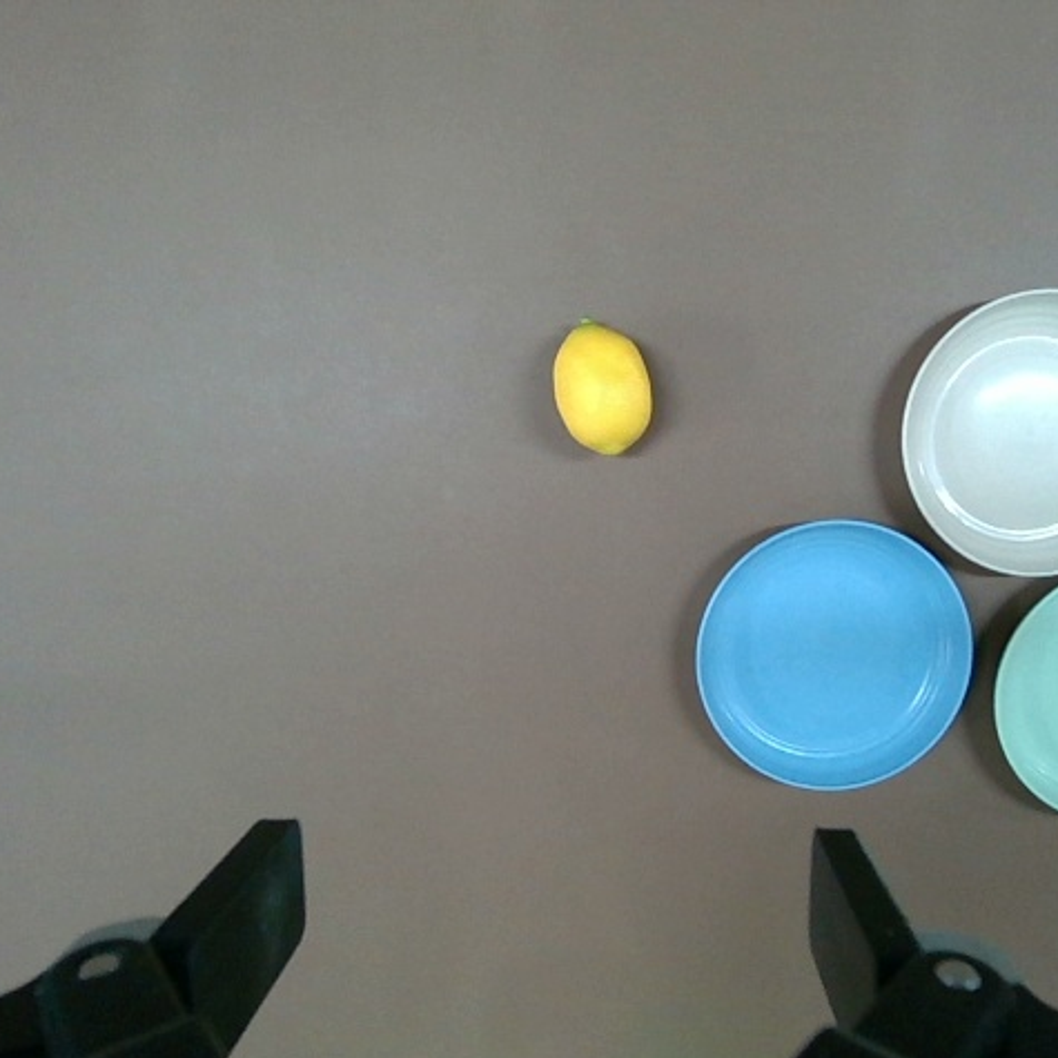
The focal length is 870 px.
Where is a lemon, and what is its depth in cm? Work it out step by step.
Pixel: (598, 377)
Edges: (602, 326), (602, 453)
Span in pixels = 453 - 326 = 127 px
Real span: about 8.3 cm
Depth = focal length * real span / span in pixels = 870 * 8.3 / 127 = 56.9 cm
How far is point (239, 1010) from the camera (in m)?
0.126
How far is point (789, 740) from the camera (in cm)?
64.1
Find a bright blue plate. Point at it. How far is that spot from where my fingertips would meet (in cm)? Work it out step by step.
Where the fingertips would meet: pixel (558, 870), depth: about 16.4 cm
Bright blue plate: pixel (836, 633), depth: about 63.1 cm
Ahead = object depth - fingertip depth = 63.1 - 16.4 = 46.7 cm
Right of the fingertips: about 17.4 cm
Down from the fingertips: about 0.3 cm
Straight-line distance = sqrt(ahead^2 + right^2 + down^2) = sqrt(46.7^2 + 17.4^2 + 0.3^2) = 49.8 cm
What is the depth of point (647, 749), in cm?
65.1
